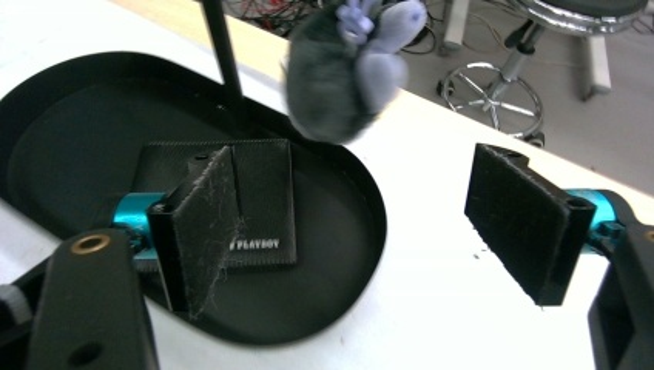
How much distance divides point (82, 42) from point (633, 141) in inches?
65.31

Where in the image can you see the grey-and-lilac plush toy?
(347, 65)

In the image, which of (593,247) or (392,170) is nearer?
(593,247)

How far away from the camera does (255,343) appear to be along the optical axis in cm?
19.7

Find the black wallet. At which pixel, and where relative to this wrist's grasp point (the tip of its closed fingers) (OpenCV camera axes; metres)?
(250, 195), offset (-0.061, 0.001, 0.120)

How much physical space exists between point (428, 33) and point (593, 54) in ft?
2.240

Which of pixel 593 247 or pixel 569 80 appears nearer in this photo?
pixel 593 247

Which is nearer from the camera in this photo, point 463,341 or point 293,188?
point 463,341

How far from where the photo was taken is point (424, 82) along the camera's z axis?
4.197 ft

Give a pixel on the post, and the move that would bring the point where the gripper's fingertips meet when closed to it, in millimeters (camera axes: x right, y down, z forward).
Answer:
(219,47), offset (-75, -92, 96)

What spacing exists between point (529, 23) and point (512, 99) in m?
0.497

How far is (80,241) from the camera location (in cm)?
6.7

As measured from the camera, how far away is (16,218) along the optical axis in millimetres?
229

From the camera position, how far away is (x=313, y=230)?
238 millimetres

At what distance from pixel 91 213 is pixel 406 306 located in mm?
226

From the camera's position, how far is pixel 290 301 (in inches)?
8.35

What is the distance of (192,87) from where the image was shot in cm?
28.5

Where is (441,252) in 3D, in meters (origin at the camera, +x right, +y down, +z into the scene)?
(0.084, 0.049, 0.243)

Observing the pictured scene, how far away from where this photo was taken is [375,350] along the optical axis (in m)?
0.205

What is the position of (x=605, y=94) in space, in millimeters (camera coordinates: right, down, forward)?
(1106, -357, 1319)
